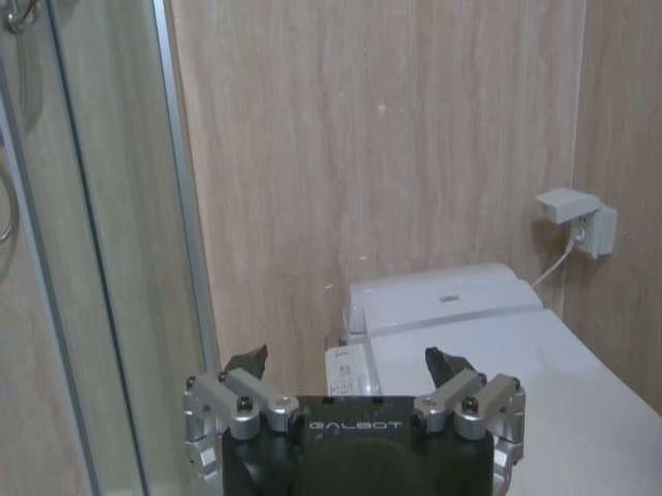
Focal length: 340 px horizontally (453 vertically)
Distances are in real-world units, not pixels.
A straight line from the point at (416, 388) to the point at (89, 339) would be 88 cm long.
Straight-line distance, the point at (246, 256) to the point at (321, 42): 47 cm.
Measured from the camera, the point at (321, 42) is 86 cm away.
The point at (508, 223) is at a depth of 100 cm.
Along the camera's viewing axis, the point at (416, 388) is 58 cm out.
